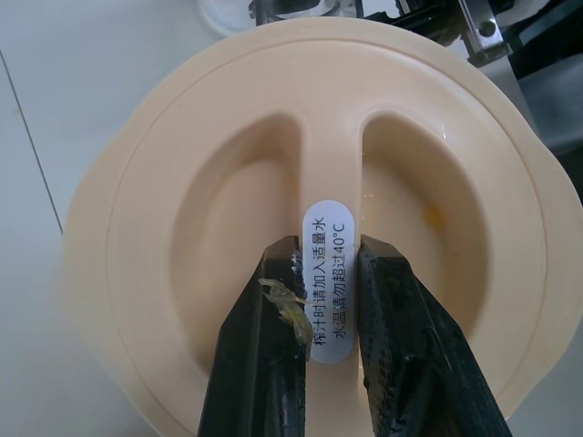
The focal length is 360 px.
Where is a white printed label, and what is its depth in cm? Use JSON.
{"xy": [327, 272], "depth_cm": 9.0}
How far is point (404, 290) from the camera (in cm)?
7.2
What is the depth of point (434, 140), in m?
0.101
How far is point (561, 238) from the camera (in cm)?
9.8
